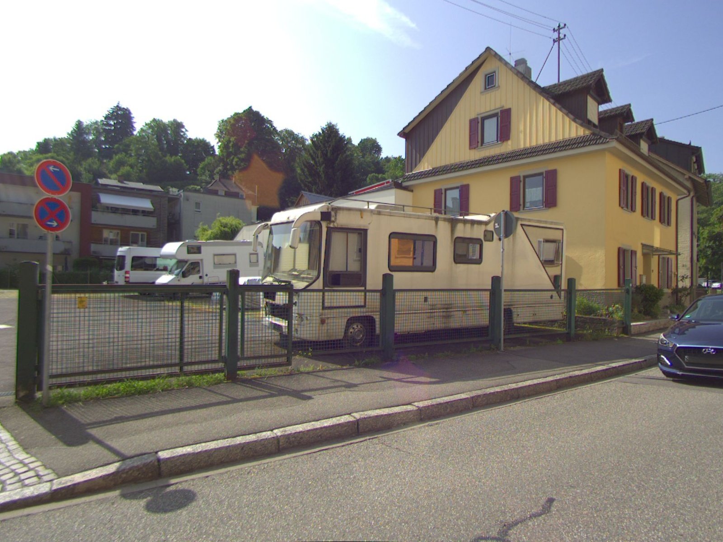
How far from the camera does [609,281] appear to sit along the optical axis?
15565 millimetres

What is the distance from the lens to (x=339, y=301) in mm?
8979

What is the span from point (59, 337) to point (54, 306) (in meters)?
8.75

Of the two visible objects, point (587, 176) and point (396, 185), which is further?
point (396, 185)

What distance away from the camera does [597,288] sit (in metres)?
15.1

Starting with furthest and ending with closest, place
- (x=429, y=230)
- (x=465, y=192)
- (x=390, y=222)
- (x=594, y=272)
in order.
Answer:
(x=465, y=192) > (x=594, y=272) > (x=429, y=230) > (x=390, y=222)

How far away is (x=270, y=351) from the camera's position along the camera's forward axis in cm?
883

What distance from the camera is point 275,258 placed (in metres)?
10.5

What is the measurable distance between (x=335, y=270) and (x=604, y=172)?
11.3 m

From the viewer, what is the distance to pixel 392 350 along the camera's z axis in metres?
8.31

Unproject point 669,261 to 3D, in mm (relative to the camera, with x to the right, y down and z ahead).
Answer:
(14767, -432, 21705)

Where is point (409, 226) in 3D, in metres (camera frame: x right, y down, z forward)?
(1.06, -0.96, 9.99)

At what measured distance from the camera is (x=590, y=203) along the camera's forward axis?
50.1ft

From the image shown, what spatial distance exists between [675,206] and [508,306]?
18187 millimetres

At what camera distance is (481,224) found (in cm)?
1137

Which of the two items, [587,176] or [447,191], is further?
[447,191]

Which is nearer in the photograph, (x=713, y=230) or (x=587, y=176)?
(x=587, y=176)

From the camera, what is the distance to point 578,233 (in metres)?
15.5

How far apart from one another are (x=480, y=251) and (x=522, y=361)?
373 centimetres

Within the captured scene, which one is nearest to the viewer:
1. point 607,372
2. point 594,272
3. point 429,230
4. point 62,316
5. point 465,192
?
point 607,372

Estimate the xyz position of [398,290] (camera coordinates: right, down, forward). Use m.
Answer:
(0.83, 0.42, 9.87)

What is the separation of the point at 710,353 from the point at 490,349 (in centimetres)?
363

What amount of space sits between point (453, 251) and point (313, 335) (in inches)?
163
